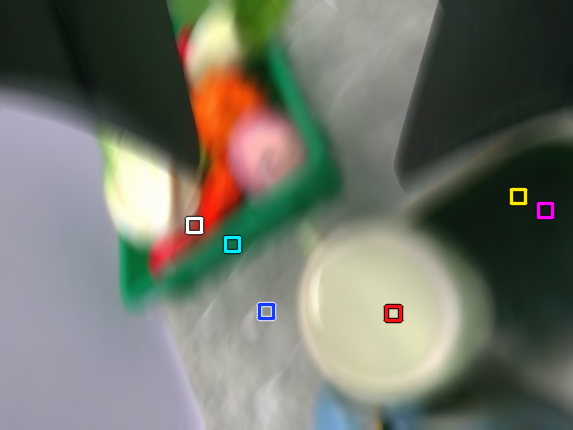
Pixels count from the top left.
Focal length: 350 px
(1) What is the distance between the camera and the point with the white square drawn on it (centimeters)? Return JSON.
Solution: {"result_cm": 34.5}
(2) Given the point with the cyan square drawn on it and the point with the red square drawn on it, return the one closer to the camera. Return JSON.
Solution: {"result": "point with the red square drawn on it"}
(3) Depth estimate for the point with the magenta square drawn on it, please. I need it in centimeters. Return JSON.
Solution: {"result_cm": 20.2}
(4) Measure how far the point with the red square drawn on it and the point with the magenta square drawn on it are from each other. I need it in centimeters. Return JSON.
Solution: {"result_cm": 12.7}
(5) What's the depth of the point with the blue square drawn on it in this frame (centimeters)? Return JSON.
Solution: {"result_cm": 30.8}
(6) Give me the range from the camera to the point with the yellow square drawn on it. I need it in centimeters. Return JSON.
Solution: {"result_cm": 21.2}
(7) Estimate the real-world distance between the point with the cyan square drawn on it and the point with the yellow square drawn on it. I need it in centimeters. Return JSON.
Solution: {"result_cm": 21.5}
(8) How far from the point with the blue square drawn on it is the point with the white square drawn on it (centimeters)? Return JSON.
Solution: {"result_cm": 11.0}
